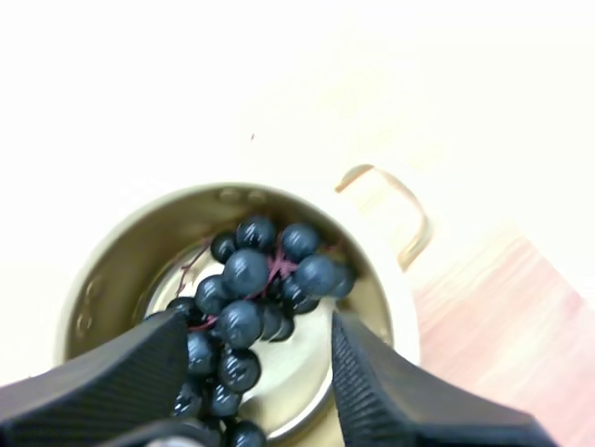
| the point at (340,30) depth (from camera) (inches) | 11.0 |
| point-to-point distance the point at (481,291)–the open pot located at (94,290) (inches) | 8.9 |
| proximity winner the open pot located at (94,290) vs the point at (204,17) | open pot located at (94,290) |
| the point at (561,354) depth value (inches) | 9.0 |
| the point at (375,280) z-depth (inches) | 6.4 |
